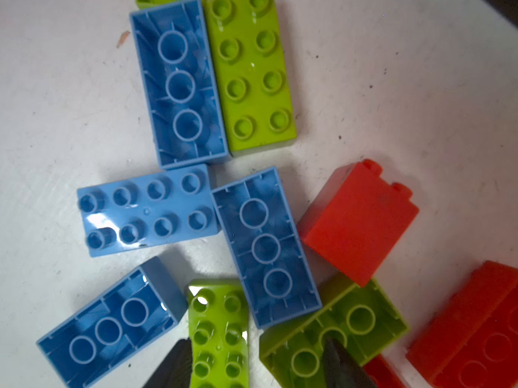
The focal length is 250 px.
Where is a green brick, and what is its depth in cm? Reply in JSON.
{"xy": [217, 299], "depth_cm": 12.9}
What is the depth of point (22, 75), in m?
0.134
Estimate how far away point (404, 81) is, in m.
0.128
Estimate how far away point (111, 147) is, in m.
0.135
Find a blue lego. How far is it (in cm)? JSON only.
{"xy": [249, 202], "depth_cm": 11.5}
